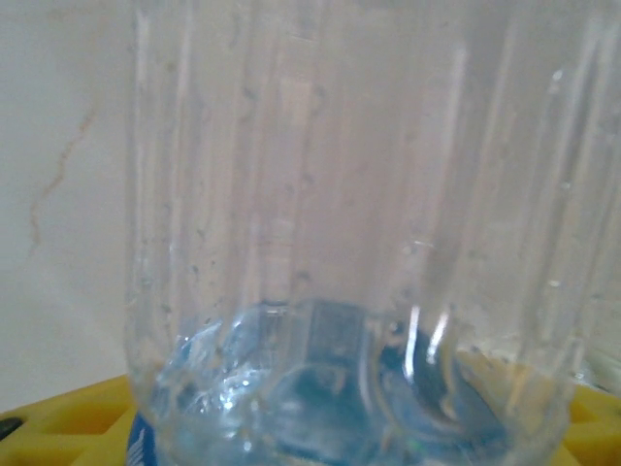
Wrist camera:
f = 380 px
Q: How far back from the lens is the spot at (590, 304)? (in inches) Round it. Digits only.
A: 10
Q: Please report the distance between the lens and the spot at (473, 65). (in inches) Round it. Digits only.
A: 10
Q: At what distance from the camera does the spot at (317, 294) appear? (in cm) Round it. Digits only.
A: 25
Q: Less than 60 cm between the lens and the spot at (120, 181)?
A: yes
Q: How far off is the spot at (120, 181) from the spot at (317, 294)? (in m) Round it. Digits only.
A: 0.14
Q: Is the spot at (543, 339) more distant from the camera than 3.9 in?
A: yes
